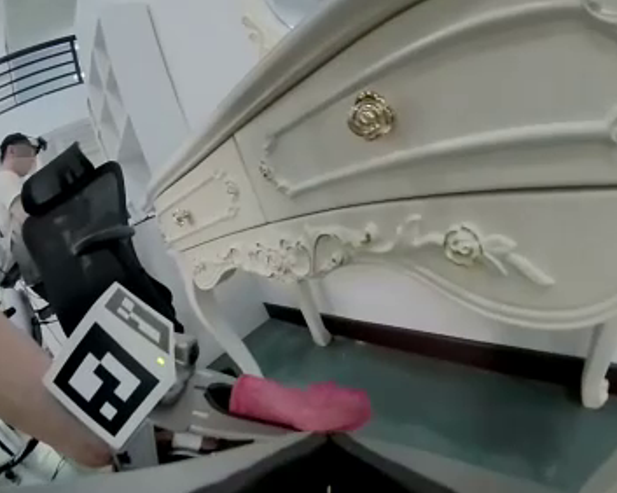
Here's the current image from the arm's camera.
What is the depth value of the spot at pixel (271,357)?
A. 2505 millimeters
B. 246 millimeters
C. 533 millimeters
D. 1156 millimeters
D
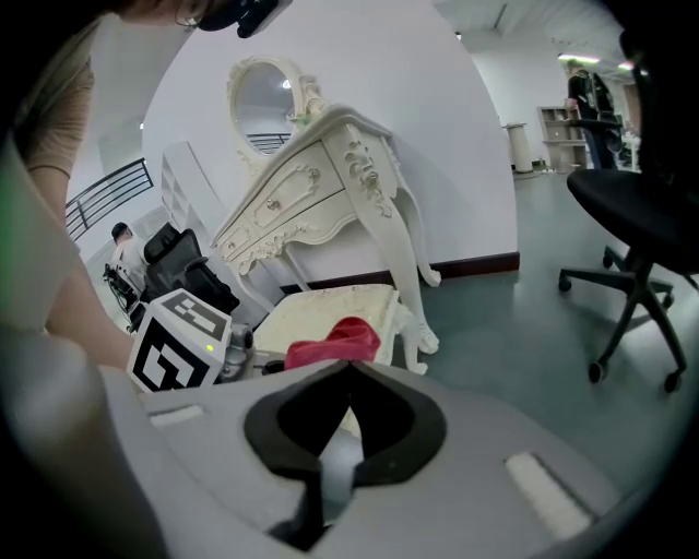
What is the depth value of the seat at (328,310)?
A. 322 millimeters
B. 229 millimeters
A
